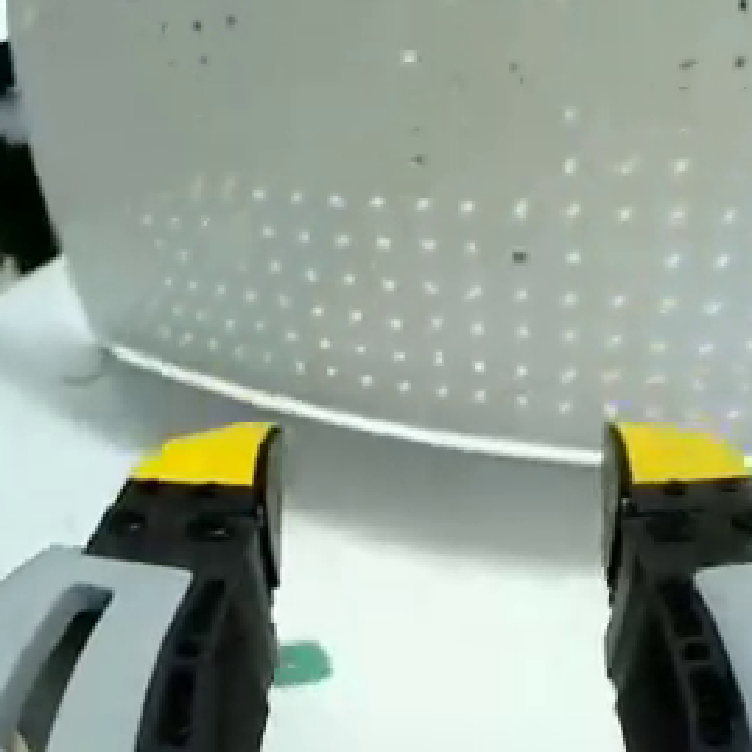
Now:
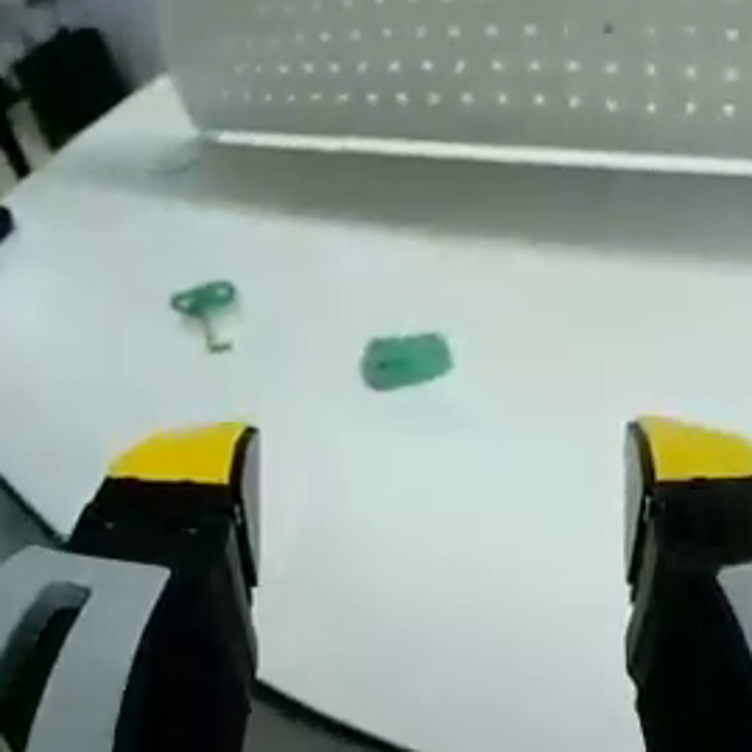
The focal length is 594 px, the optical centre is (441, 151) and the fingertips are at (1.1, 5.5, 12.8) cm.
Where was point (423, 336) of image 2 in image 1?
[302, 644]
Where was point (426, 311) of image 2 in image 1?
[308, 606]
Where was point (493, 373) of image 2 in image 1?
[375, 675]
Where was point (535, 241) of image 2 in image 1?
[419, 541]
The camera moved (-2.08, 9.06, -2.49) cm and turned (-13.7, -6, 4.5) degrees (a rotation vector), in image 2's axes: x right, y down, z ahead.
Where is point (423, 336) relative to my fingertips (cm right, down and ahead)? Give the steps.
In image 1: (302, 644)
Lens distortion: too large to triangulate
Depth by eye ≈ 29.2 cm
Right of the camera ≈ -0.9 cm
Down from the camera ≈ 9.4 cm
Offset = (right, down, depth) − fingertips = (-0.9, 9.4, 29.2) − (1.1, 5.5, 12.8) = (-2.0, 3.9, 16.4) cm
Between the fingers? no
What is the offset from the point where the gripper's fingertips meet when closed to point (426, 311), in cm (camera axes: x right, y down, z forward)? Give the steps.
In image 1: (308, 606)
Lens distortion: too large to triangulate
Depth by eye ≈ 31.9 cm
Right of the camera ≈ -0.8 cm
Down from the camera ≈ 8.8 cm
Offset = (right, down, depth) − fingertips = (-0.8, 8.8, 31.9) − (1.1, 5.5, 12.8) = (-1.9, 3.3, 19.1) cm
Between the fingers? no
